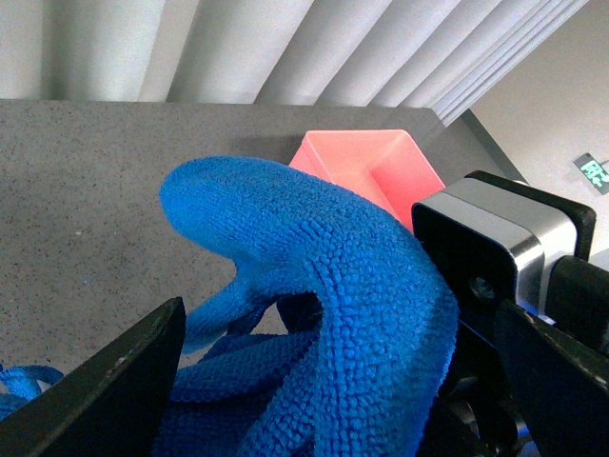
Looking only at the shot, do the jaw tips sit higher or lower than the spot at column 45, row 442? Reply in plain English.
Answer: In the shot, the jaw tips appear higher than the spot at column 45, row 442.
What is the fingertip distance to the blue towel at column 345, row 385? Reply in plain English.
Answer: I'd put it at 3.2 centimeters.
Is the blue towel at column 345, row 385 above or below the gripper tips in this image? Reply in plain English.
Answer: In the image, the blue towel at column 345, row 385 is below the gripper tips.
